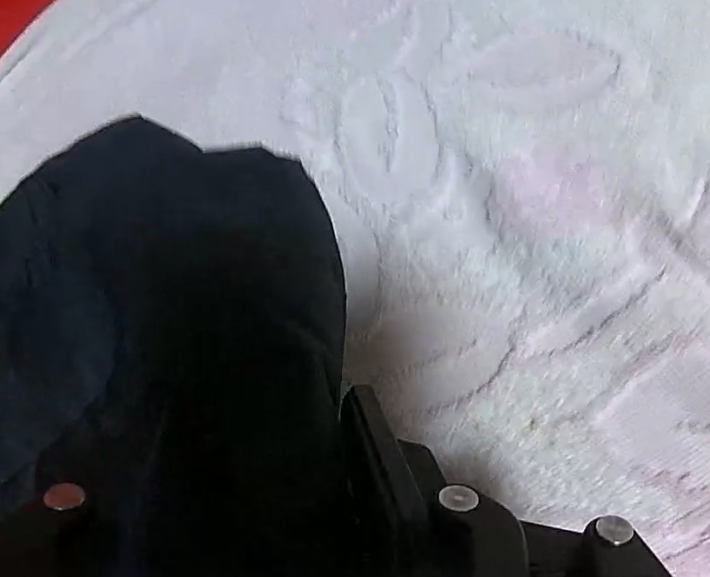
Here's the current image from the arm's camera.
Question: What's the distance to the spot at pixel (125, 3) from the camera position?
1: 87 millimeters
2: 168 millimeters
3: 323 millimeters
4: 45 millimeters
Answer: 3

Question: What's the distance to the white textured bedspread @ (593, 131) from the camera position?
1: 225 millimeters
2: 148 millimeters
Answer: 2

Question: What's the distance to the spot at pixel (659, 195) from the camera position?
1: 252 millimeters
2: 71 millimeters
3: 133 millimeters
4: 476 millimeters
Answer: 3

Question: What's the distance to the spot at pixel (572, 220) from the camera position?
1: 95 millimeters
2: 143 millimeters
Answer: 2

